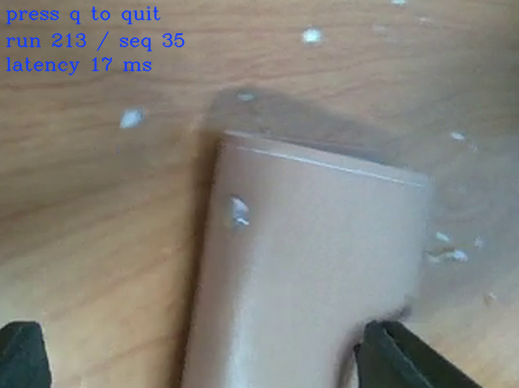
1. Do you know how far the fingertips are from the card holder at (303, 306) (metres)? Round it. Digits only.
0.05
